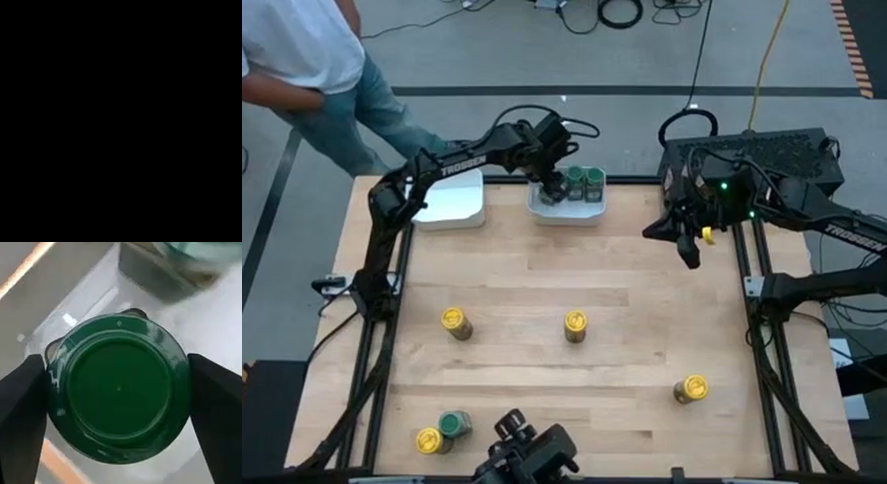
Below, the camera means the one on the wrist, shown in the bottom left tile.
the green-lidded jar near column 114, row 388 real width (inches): 1.6
